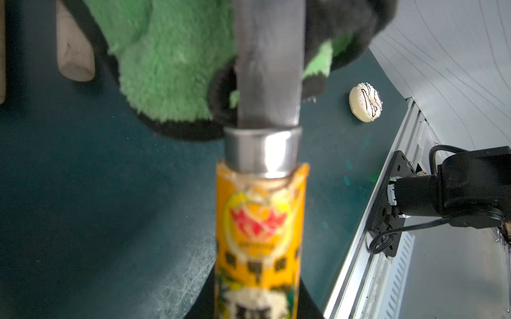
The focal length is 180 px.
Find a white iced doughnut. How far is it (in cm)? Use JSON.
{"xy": [365, 102], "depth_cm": 32.1}
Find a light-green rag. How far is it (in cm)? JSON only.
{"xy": [166, 68], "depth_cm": 5.8}
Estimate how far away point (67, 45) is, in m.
0.14
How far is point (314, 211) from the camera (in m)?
0.25
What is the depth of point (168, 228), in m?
0.17
